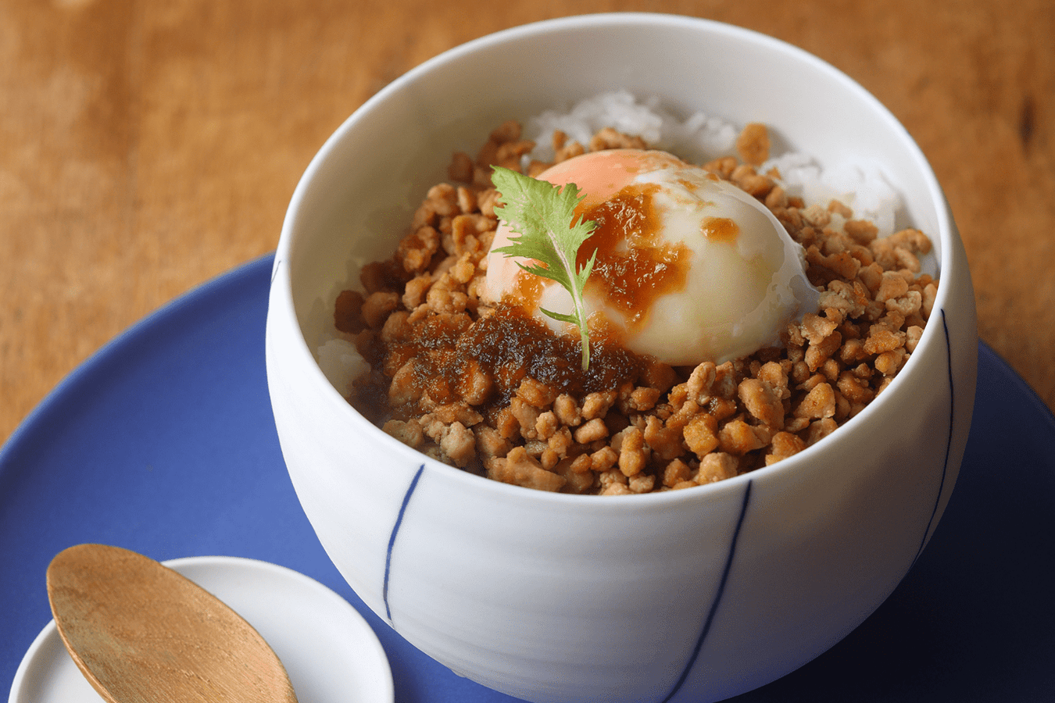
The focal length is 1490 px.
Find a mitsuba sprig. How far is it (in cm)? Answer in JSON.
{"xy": [548, 238], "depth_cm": 24.3}
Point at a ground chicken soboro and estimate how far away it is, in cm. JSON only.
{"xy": [621, 397], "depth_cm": 23.9}
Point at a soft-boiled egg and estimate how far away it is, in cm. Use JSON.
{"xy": [666, 260], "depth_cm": 24.6}
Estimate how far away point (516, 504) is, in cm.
20.8
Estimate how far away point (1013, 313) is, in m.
0.333
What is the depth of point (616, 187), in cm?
25.4
